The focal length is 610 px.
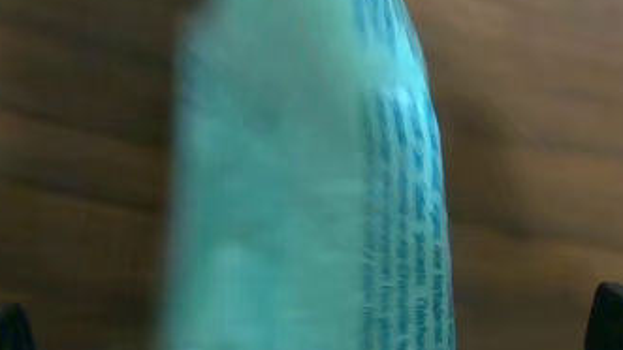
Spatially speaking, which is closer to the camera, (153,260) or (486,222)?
(153,260)

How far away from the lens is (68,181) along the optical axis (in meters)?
0.124

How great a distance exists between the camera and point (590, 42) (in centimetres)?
19.1

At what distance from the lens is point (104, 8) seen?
0.131 meters

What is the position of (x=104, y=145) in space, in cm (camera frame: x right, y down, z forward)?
(-4.4, -0.6, 12.7)

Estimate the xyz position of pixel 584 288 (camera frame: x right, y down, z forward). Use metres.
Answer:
(0.076, 0.032, 0.175)

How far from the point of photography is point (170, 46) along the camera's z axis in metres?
0.136

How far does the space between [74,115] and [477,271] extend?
0.346 feet

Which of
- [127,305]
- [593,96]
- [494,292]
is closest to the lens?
[127,305]

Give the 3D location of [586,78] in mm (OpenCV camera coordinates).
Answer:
(85, -30, 188)

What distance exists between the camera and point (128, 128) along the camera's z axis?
130 millimetres

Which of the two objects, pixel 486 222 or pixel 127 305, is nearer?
pixel 127 305

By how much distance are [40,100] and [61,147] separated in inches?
0.42

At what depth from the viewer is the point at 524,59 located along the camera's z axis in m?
0.178

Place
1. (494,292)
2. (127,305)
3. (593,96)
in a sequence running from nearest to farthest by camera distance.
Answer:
(127,305) < (494,292) < (593,96)

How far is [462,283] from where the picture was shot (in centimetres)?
15.9

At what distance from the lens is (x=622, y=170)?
0.188 meters

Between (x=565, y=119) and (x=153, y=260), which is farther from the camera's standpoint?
(x=565, y=119)

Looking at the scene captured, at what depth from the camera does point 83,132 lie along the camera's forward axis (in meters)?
0.126

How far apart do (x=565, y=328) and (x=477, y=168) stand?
1.96 inches

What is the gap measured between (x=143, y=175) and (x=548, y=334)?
0.373 feet

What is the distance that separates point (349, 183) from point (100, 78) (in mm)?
60

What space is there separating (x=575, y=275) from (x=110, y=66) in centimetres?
13.5
